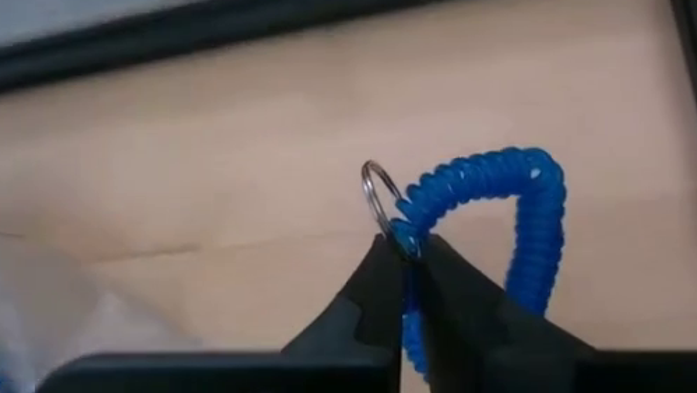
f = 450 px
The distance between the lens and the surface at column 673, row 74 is 171 millimetres.
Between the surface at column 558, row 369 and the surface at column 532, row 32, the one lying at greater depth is the surface at column 532, row 32.
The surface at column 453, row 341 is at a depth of 71 millimetres.
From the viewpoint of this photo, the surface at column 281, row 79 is 210 millimetres away.
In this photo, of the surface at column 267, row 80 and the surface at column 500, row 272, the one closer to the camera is the surface at column 500, row 272.
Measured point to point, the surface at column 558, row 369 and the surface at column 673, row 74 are 184 millimetres apart.
